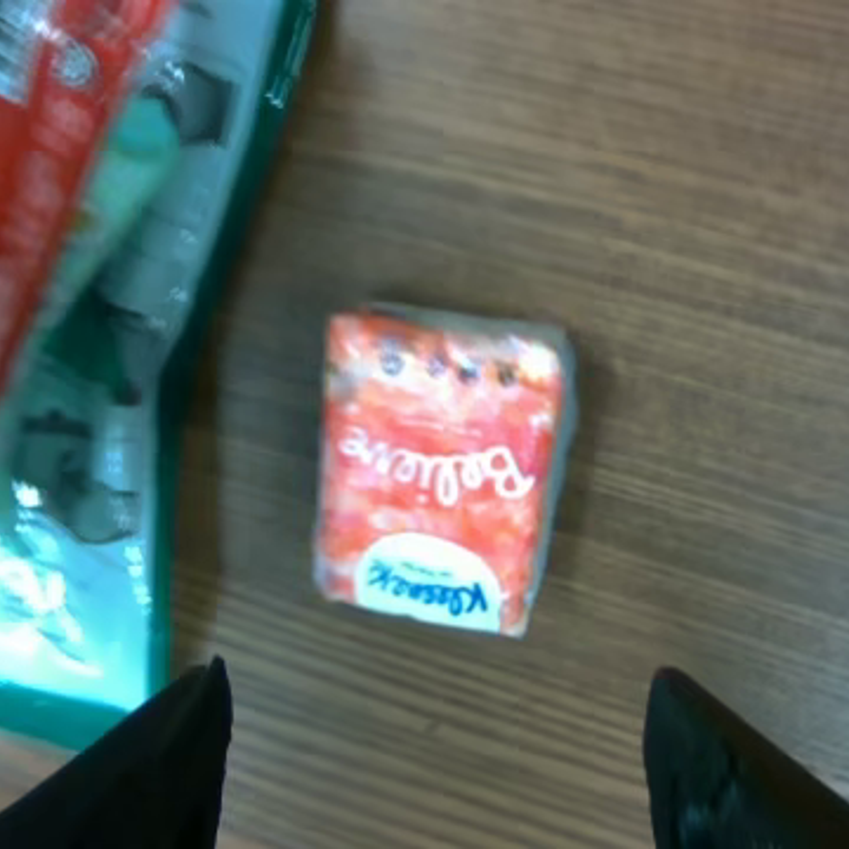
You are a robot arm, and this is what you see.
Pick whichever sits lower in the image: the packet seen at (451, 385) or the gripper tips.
the gripper tips
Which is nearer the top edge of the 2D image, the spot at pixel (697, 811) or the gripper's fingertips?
the gripper's fingertips
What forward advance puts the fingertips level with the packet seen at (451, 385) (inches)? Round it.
3 inches
